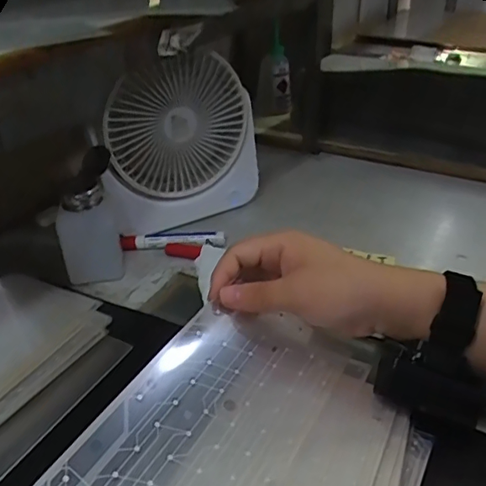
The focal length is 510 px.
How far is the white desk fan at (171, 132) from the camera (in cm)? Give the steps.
Edge pixels: (178, 56), (177, 226)
Actual size ≈ 18.9 cm
Size in pixels = √((178 - 177)² + (226 - 56)²) = 170 px
Depth = focal length · actual size / size in pixels = 510 · 18.9 / 170 = 56.7 cm
